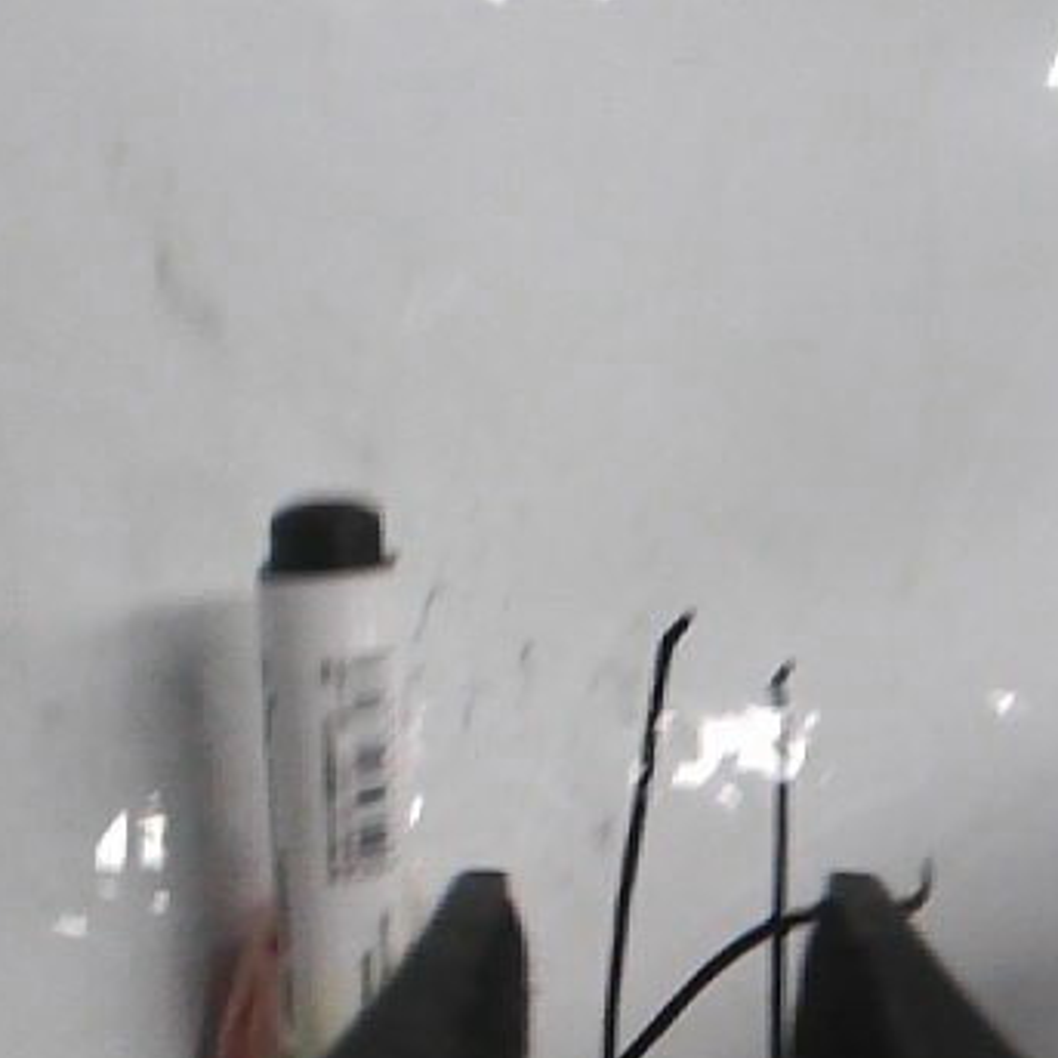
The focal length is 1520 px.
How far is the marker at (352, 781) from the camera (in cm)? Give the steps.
Real span ≈ 1.6 cm
Edge pixels: (268, 787), (407, 778)
Span in pixels = √((407 - 268)² + (787 - 778)²) = 139 px
Depth = focal length × real span / span in pixels = 1520 × 1.6 / 139 = 17.5 cm
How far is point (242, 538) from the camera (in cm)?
19.7
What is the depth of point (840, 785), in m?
0.254
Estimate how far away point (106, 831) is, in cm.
18.9
